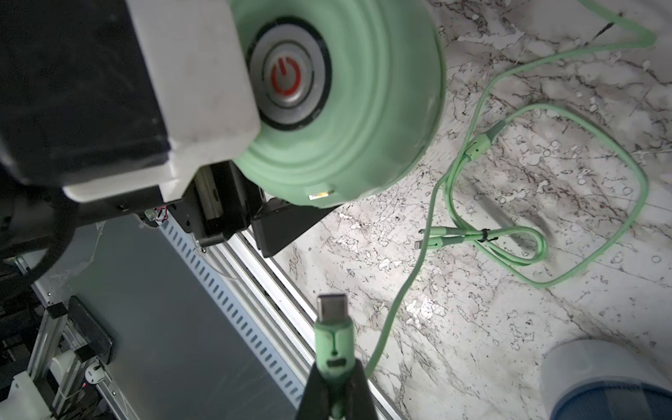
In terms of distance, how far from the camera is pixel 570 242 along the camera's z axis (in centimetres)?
23.7

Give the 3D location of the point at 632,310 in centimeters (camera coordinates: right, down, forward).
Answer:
(24.0, 7.6, 22.8)

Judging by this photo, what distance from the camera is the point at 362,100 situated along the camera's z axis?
79 millimetres

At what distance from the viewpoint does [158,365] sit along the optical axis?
20.13 inches

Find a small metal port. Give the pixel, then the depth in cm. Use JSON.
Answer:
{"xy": [321, 195], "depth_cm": 9.5}

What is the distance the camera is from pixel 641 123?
0.209m

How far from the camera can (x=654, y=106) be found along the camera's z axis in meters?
0.205

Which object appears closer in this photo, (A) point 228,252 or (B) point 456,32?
(B) point 456,32

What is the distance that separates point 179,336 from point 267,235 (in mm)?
437

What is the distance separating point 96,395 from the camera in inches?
25.83

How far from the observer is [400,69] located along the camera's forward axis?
7.8 centimetres

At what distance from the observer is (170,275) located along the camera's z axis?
0.456 meters

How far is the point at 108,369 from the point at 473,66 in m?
0.806

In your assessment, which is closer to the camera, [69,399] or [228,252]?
[228,252]

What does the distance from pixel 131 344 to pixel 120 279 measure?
12.2cm

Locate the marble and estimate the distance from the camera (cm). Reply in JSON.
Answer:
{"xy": [556, 217], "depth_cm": 23.8}

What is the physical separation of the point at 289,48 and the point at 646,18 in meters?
0.271

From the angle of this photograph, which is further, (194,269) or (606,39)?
(194,269)

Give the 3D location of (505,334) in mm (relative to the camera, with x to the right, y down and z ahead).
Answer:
(162, 111, 269)
